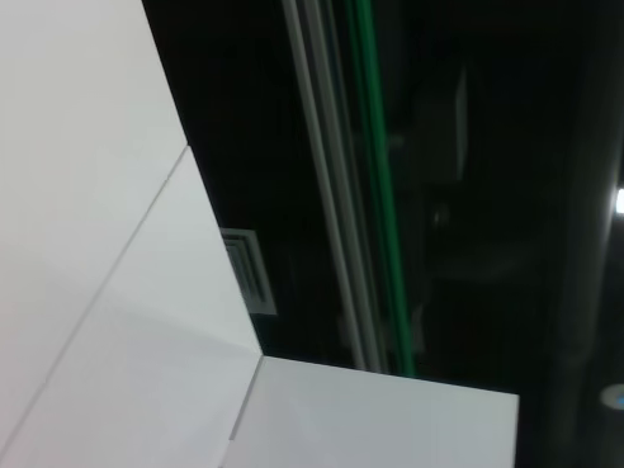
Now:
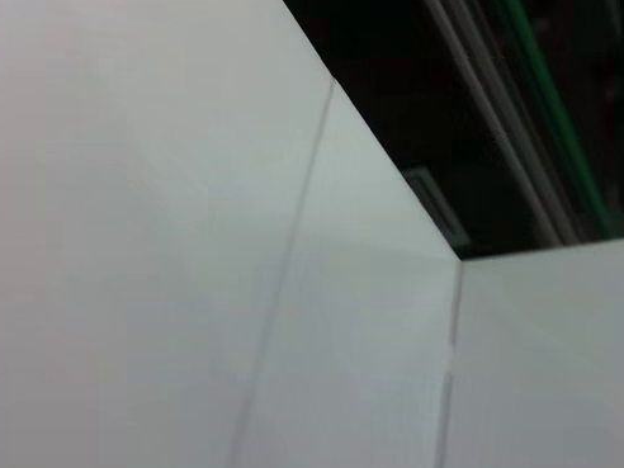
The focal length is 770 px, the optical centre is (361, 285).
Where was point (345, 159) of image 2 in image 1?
[178, 229]
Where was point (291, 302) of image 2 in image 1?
[73, 368]
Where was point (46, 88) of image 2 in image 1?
out of view
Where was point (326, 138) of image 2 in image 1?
[164, 205]
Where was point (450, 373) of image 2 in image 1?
out of view
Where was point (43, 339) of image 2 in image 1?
out of view
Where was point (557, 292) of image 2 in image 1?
[345, 411]
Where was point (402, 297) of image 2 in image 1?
[194, 380]
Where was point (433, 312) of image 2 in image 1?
[220, 401]
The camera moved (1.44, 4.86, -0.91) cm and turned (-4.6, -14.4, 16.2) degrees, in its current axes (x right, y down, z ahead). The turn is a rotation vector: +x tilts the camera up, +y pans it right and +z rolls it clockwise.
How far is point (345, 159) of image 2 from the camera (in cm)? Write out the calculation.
Same point in image 1: (178, 229)
Lens distortion: small
Without the rotation = (178, 229) rotated by (4.6, 14.4, -16.2) degrees = (355, 195)
Shift in y = 195 − 159 = 36 px
Pixels from centre = 195 − 285 = -90 px
Depth = (focal length × move down − pixels from centre × move ahead) ÷ shift = (770 × 4.86 − (-90) × (-0.91)) ÷ 36 = (3742.2 − 81.9) ÷ 36 = 3660.3 ÷ 36 = 101.7 cm
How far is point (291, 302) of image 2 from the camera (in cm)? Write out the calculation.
Same point in image 1: (73, 368)
Lens distortion: small
Without the rotation = (73, 368) rotated by (4.6, 14.4, -16.2) degrees = (301, 349)
Shift in y = 349 − 302 = 47 px
Pixels from centre = 349 − 285 = 64 px
Depth = (focal length × move down − pixels from centre × move ahead) ÷ shift = (770 × 4.86 − 64 × (-0.91)) ÷ 47 = (3742.2 − (-58.24)) ÷ 47 = 3800.44 ÷ 47 = 80.9 cm
